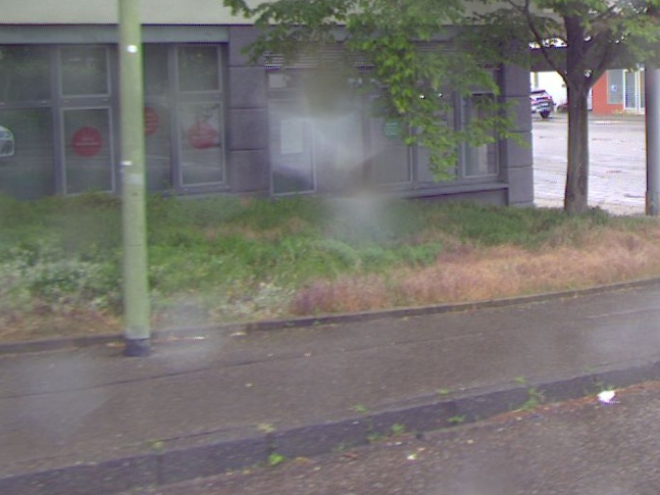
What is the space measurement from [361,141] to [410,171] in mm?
837

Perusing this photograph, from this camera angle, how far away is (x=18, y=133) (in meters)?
12.1

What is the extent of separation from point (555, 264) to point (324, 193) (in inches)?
172

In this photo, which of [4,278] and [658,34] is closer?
[4,278]

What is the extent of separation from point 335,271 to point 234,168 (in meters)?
5.80

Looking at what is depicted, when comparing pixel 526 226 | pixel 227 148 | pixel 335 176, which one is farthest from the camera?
pixel 335 176

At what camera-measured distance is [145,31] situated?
39.6 feet

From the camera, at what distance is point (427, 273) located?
770 cm

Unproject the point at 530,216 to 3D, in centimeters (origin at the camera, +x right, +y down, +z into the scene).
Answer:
(228, -32, 1121)

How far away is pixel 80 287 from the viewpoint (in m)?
6.93

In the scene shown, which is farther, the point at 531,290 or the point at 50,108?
the point at 50,108

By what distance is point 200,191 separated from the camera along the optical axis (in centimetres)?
1248

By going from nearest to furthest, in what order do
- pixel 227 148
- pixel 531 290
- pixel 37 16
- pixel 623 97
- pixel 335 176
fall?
pixel 531 290, pixel 37 16, pixel 227 148, pixel 335 176, pixel 623 97

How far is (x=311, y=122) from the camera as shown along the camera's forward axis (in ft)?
43.6

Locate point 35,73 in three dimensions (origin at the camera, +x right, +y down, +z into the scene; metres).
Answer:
(-3.36, -1.95, 12.05)

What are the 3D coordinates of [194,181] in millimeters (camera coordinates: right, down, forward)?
(-1628, -799, 12720)

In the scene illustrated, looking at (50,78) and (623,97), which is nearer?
(50,78)

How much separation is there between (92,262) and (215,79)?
5.96 metres

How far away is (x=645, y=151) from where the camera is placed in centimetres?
1577

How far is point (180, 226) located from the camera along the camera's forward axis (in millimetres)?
8905

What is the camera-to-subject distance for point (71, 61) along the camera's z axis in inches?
480

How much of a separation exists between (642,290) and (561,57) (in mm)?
3265

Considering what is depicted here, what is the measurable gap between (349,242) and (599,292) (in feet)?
7.00
